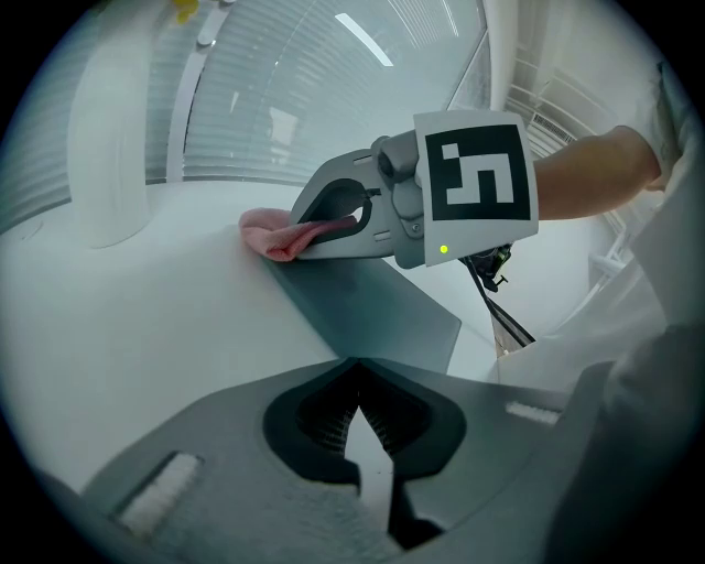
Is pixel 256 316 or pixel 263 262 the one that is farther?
pixel 263 262

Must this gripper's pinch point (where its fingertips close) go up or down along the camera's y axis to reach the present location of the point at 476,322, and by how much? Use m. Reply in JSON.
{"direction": "down", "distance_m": 0.028}

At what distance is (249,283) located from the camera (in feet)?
0.455

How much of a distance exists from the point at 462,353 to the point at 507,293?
13.945 ft

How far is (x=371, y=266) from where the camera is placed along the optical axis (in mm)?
245

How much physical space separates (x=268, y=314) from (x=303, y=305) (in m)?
0.031

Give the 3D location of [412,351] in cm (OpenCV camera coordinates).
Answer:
(5.8, 7.3, 15.3)

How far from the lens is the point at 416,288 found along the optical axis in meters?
0.256

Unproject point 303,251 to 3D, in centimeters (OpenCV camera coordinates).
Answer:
(-4.9, -2.6, 15.5)

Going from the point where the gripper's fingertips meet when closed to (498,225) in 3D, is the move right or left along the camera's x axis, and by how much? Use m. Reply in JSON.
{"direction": "right", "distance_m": 0.061}

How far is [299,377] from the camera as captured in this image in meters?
0.081

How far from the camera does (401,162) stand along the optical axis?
0.082m

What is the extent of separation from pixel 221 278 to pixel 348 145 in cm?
59.3

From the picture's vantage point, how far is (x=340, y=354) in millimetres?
123

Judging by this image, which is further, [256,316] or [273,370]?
[256,316]

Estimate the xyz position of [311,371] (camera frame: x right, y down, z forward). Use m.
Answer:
(-0.025, 0.055, 0.088)

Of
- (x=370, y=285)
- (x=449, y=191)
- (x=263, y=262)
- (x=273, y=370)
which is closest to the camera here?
(x=449, y=191)

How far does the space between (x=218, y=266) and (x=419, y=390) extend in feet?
0.612

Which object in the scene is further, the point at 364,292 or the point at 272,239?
the point at 364,292

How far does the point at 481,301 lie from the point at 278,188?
59.0 cm

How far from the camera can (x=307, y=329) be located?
0.431 ft

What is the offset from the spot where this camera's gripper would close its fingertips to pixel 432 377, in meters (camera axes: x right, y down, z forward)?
(0.033, -0.002, -0.035)

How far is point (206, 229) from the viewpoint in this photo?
0.161m

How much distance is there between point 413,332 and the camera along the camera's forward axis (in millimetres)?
175

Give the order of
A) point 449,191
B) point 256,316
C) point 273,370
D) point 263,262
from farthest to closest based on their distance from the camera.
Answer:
1. point 263,262
2. point 256,316
3. point 273,370
4. point 449,191

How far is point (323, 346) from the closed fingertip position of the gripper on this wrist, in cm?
3.6

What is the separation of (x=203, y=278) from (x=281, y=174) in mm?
412
